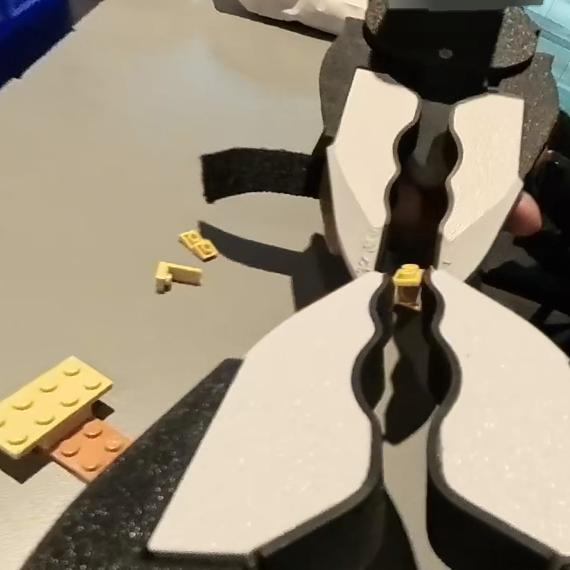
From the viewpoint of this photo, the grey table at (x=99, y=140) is 29.7 centimetres away.
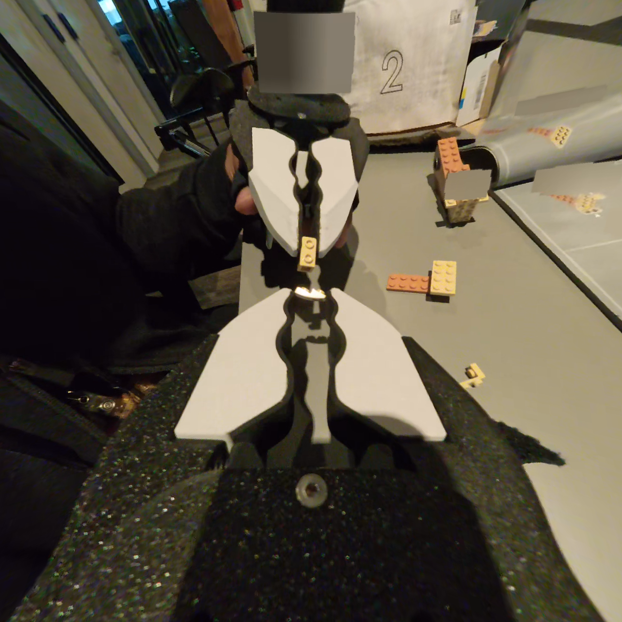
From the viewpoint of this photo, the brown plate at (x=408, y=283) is 20.9 centimetres away.
